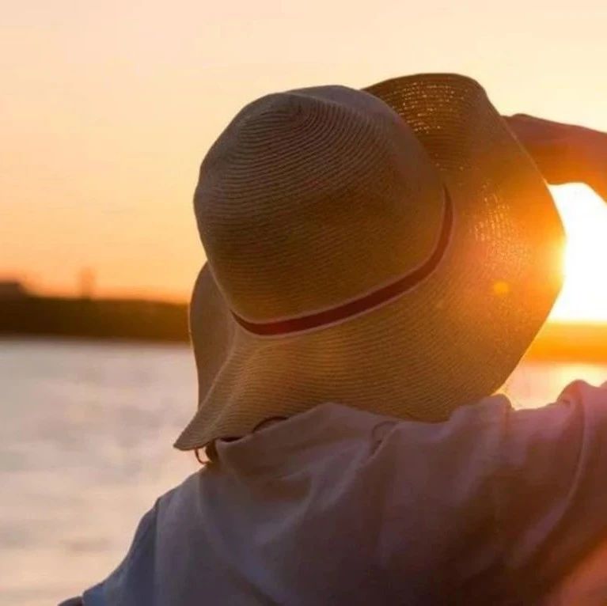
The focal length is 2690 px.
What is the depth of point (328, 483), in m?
2.005
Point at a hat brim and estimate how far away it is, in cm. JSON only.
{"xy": [422, 321], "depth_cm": 210.3}
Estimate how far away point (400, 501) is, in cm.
196.5
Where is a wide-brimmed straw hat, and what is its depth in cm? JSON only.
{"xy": [366, 255], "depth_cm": 208.2}
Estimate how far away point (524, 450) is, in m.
1.948
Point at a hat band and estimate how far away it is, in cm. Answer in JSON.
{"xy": [363, 300], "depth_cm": 209.7}
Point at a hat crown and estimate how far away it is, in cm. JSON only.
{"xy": [316, 202], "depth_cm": 208.1}
